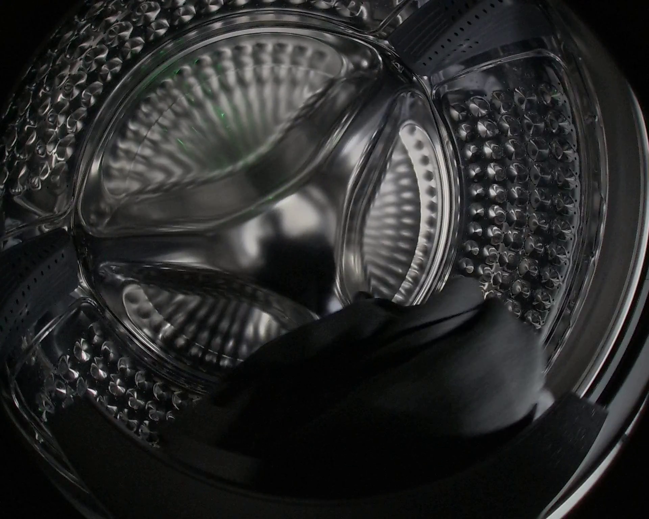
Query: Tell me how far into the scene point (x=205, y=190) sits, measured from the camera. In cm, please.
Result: 12.4 cm
